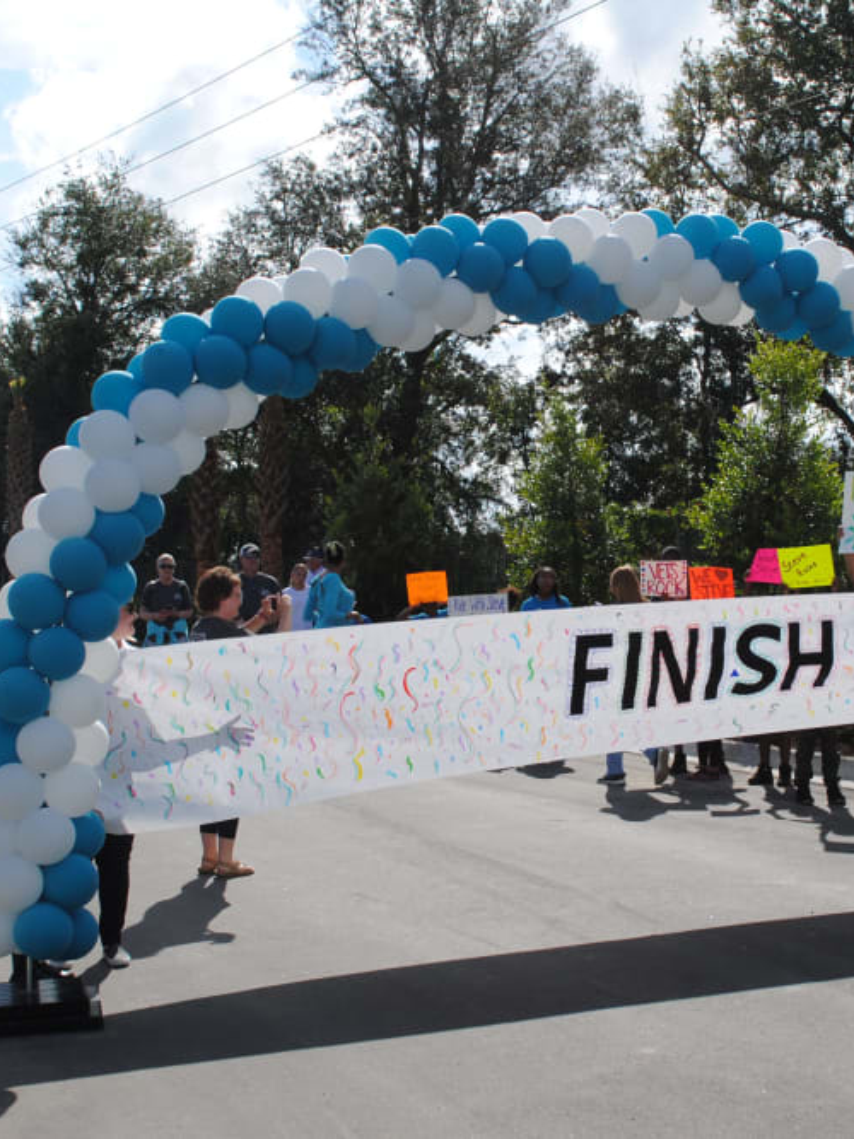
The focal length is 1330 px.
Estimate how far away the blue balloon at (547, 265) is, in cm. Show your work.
Edges: (521, 261), (573, 261)
Physical size ≈ 24.6 cm
Size in the image = 573 - 521 = 52 px
Distance = focal length * physical size / size in the image = 1330 * 24.6 / 52 = 629.2 cm
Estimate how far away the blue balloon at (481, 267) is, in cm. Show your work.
Edges: (479, 241), (479, 293)
Physical size ≈ 24.1 cm
Size in the image = 293 - 241 = 52 px
Distance = focal length * physical size / size in the image = 1330 * 24.1 / 52 = 616.4 cm
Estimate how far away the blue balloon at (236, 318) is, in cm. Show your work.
Edges: (211, 310), (262, 331)
Physical size ≈ 23.5 cm
Size in the image = sqrt((262 - 211)^2 + (331 - 310)^2) = 55 px
Distance = focal length * physical size / size in the image = 1330 * 23.5 / 55 = 568.3 cm
